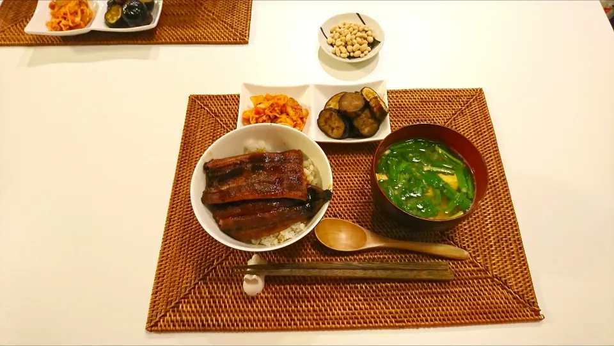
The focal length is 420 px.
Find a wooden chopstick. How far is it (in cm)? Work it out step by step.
Pixel: (355, 270)
Opposite edges: (232, 268), (453, 273)
Size in the image = sqrt((453 - 232)**2 + (273 - 268)**2) = 221 px
Real size ~ 22.2 cm
Distance = focal length * real size / size in the image = 420 * 22.2 / 221 = 42.2 cm
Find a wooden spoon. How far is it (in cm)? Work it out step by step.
Pixel: (369, 240)
Opposite edges: (315, 230), (467, 254)
Size in the image = sqrt((467 - 315)**2 + (254 - 230)**2) = 154 px
Real size ~ 16.2 cm
Distance = focal length * real size / size in the image = 420 * 16.2 / 154 = 44.2 cm
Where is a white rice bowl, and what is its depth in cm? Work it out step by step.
Pixel: (263, 144)
Opposite edges: (200, 223), (314, 141)
Size in the image = sqrt((314 - 200)**2 + (223 - 141)**2) = 140 px
Real size ~ 14.7 cm
Distance = focal length * real size / size in the image = 420 * 14.7 / 140 = 44.1 cm
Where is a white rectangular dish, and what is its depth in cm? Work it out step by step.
Pixel: (316, 106)
Opposite edges: (239, 97), (389, 115)
Size in the image = sqrt((389 - 239)**2 + (115 - 97)**2) = 151 px
Real size ~ 19.4 cm
Distance = focal length * real size / size in the image = 420 * 19.4 / 151 = 54.0 cm
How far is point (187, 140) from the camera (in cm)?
52.4
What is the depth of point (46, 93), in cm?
58.3
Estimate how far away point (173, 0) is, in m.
0.66
